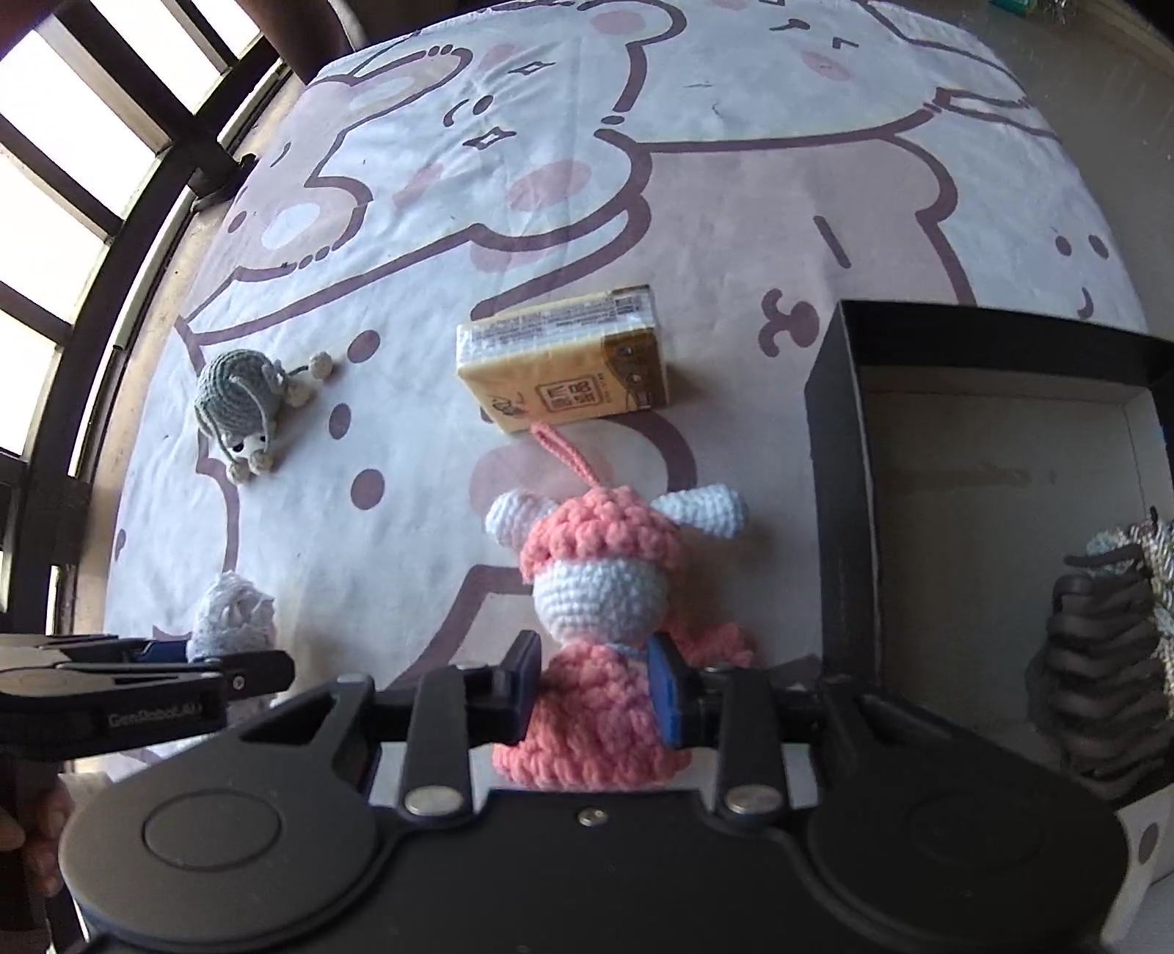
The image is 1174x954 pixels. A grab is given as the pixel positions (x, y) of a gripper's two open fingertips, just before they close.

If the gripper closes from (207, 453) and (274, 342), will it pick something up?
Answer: Yes

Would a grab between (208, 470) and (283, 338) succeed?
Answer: Yes

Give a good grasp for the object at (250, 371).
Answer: [[207, 470], [293, 339]]

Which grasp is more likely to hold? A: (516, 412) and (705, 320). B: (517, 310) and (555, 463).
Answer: B

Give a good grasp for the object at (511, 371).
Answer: [[470, 402], [681, 352]]

